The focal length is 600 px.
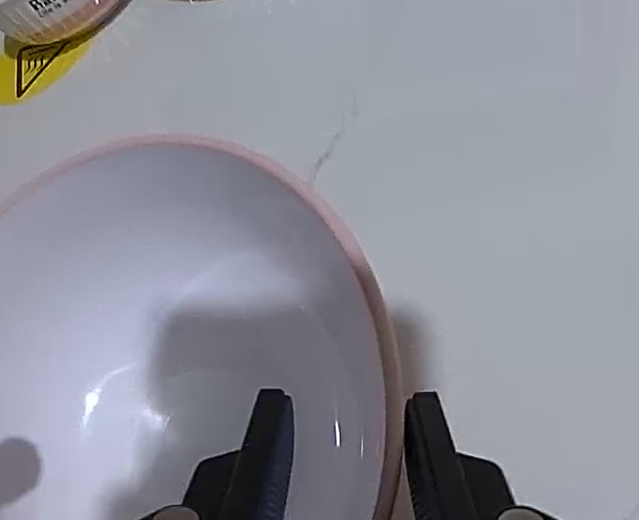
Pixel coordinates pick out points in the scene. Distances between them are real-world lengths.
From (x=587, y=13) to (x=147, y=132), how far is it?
21.5cm

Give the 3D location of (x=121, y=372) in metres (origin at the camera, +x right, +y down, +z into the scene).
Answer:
(-0.065, 0.037, 0.188)

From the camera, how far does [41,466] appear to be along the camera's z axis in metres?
0.173

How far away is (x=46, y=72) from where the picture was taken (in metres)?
0.339

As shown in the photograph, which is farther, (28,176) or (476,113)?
(28,176)

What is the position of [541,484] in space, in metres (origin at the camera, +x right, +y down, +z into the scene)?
(0.066, 0.068, 0.163)

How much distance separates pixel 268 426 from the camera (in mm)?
103

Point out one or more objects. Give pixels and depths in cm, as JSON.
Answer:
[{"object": "white marble table", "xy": [601, 208], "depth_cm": 19.5}]

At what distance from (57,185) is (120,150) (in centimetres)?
2.4

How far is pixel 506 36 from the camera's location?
241mm

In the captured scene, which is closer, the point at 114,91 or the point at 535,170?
the point at 535,170

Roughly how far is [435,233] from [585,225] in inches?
2.11

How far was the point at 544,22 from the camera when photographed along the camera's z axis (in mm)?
239

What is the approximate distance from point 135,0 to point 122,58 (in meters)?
0.056

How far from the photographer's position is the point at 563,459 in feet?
0.539

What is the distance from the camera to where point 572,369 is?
0.574 ft

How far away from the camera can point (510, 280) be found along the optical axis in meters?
0.194

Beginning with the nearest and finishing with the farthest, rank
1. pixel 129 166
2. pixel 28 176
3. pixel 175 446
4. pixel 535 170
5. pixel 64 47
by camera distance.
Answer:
pixel 129 166
pixel 175 446
pixel 535 170
pixel 28 176
pixel 64 47
